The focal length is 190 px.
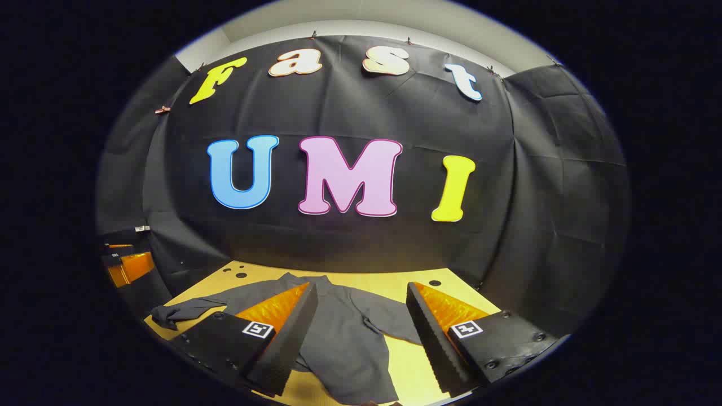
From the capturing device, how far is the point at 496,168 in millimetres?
759

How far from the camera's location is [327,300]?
0.552 m

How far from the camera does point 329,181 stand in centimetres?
63.6

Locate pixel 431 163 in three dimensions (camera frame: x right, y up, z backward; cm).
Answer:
(29.2, 21.2, -70.0)

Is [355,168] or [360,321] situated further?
[355,168]

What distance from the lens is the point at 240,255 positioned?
72.9cm

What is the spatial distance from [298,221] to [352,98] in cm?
59.7

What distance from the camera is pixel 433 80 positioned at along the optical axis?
642mm

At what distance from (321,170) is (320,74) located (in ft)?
1.650

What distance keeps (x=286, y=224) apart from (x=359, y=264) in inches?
14.71

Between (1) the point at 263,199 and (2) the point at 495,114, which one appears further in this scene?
(2) the point at 495,114

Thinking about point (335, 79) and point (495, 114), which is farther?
point (495, 114)

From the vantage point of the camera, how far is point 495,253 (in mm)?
785

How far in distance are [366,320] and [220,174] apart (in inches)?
31.77

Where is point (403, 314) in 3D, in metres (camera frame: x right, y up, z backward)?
(0.137, -0.401, -0.494)

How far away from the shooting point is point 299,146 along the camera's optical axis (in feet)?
1.987

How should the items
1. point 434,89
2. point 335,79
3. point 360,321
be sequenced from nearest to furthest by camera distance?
point 360,321 < point 335,79 < point 434,89

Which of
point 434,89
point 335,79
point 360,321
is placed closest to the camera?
point 360,321

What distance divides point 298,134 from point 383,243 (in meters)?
0.601

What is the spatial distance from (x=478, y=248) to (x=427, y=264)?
0.312 meters

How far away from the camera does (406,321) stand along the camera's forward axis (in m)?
0.453

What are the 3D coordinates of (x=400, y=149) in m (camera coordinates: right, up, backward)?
(0.150, 0.257, -0.661)

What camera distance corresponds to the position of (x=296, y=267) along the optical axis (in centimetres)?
77.5
